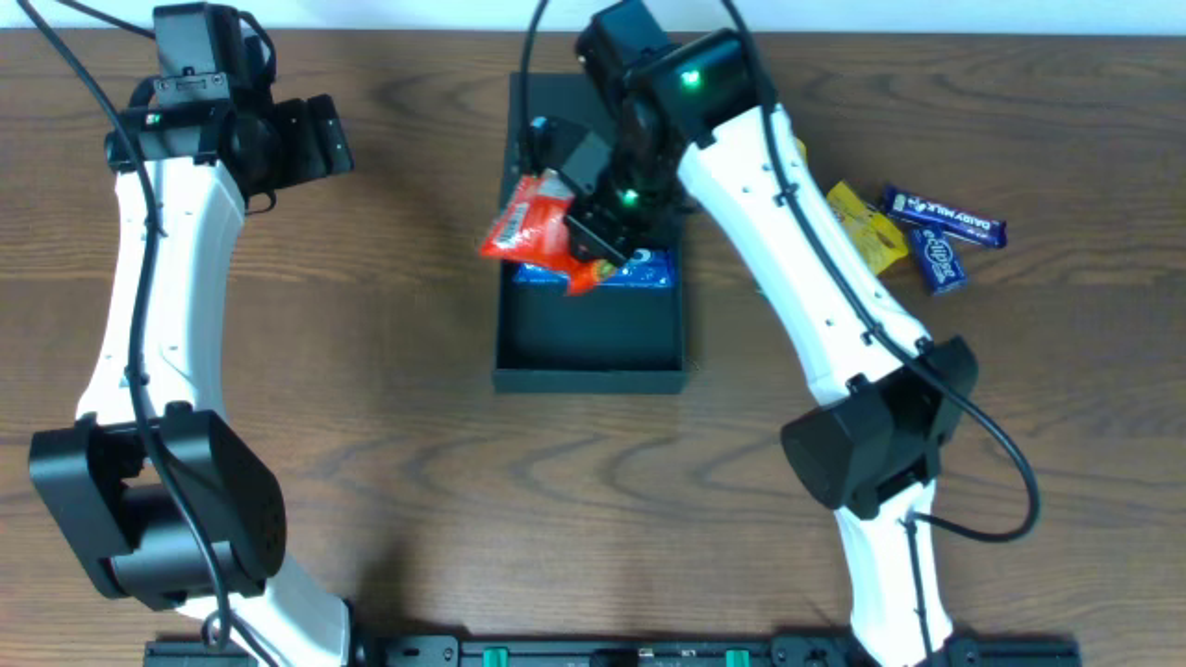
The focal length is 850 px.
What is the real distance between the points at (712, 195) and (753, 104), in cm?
5.9
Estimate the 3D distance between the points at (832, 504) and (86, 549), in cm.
43.6
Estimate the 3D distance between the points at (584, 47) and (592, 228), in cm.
13.4
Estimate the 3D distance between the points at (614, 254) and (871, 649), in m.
0.373
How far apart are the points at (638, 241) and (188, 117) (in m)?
0.330
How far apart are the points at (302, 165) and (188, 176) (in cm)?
21.0
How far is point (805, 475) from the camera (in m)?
0.569
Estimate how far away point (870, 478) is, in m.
0.521
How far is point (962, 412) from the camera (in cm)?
52.2
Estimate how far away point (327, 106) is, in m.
0.737
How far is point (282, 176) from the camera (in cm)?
72.0
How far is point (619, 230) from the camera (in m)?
0.669
